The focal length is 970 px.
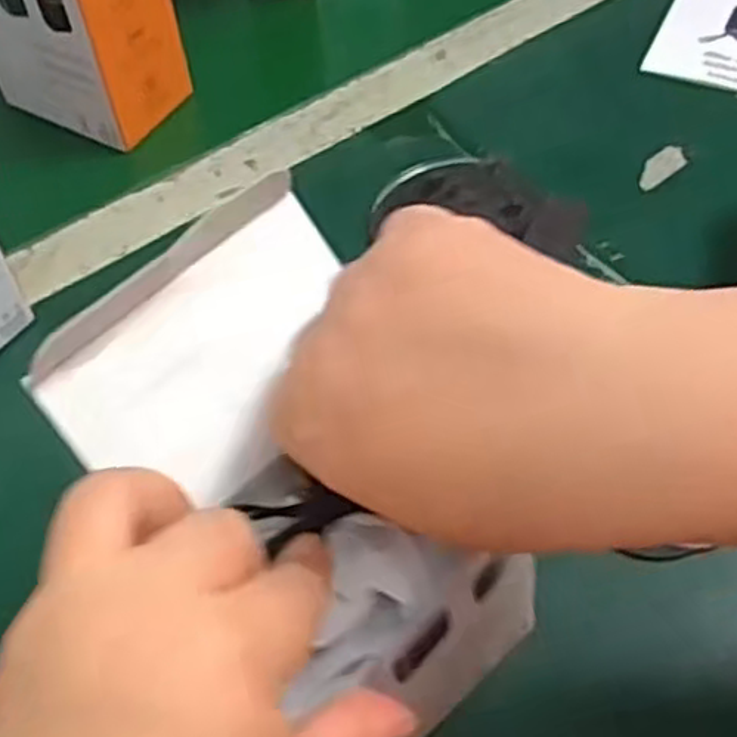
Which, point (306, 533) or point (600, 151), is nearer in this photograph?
point (306, 533)

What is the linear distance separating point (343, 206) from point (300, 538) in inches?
10.06

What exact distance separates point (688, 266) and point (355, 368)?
27.9 centimetres

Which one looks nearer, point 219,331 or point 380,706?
point 380,706

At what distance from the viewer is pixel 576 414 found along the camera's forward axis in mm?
208

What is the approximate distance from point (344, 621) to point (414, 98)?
358mm

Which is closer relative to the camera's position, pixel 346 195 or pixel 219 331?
pixel 219 331

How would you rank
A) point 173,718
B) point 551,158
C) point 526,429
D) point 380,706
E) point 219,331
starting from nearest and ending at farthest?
point 173,718
point 526,429
point 380,706
point 219,331
point 551,158

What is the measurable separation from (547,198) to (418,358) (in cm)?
29.5

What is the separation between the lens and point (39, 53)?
518 millimetres

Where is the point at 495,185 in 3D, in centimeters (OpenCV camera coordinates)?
(6.6, -9.5, 49.9)

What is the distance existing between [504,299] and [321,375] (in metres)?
0.05

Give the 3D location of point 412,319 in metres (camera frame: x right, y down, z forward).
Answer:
(0.010, -0.011, 0.224)

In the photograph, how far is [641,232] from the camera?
0.47 metres

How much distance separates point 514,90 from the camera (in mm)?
551

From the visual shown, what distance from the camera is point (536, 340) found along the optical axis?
0.21m

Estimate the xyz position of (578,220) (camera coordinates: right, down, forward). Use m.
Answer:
(0.105, -0.074, 0.483)

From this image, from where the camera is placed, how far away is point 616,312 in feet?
0.68

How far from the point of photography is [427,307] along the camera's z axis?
22.3 cm

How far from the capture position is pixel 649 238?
0.47 meters

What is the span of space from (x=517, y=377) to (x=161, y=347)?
0.11 meters

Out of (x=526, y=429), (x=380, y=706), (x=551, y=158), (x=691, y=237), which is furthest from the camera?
(x=551, y=158)

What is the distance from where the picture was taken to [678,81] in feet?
1.79
